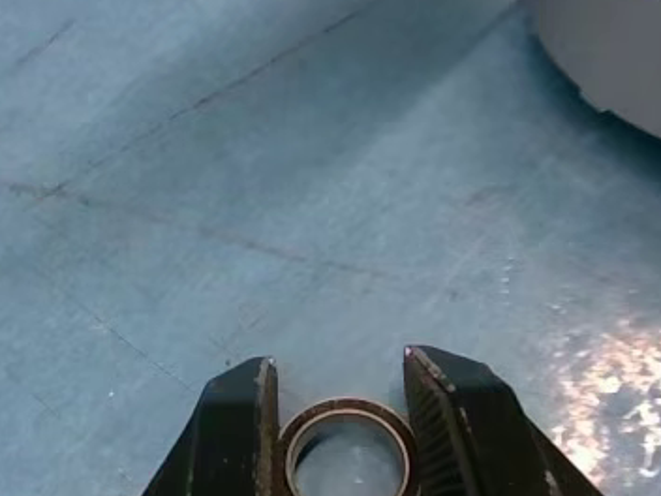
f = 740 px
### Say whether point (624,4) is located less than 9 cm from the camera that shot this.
No

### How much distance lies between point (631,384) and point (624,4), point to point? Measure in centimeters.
5.9 cm

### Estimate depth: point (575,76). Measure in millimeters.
135 mm

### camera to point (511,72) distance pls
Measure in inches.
6.0 in

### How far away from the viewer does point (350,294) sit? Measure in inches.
4.9 in

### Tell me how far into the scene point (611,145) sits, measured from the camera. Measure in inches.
5.5 in

